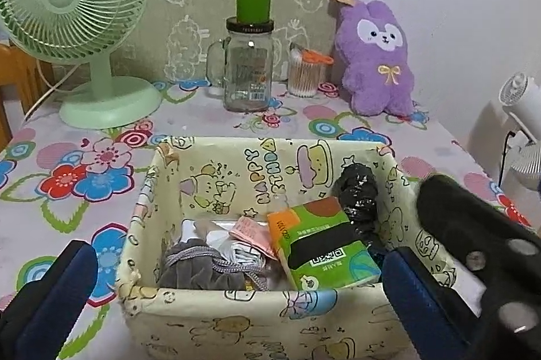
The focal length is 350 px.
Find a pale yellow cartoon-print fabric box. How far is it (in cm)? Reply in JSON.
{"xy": [142, 202], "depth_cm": 21.9}
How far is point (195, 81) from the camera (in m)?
0.66
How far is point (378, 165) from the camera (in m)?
0.29
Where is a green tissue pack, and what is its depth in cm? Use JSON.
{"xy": [320, 242], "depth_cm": 21.5}
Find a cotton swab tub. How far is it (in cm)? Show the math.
Pixel: (306, 73)
Opposite edges: (289, 68), (324, 80)
Apparent span = sqrt((324 - 289)^2 + (80 - 68)^2) = 37 px
True span: about 6.6 cm
Depth = focal length * true span / apparent span = 350 * 6.6 / 37 = 62.4 cm
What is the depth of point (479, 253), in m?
0.07
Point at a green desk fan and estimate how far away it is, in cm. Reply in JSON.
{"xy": [71, 14], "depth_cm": 36.7}
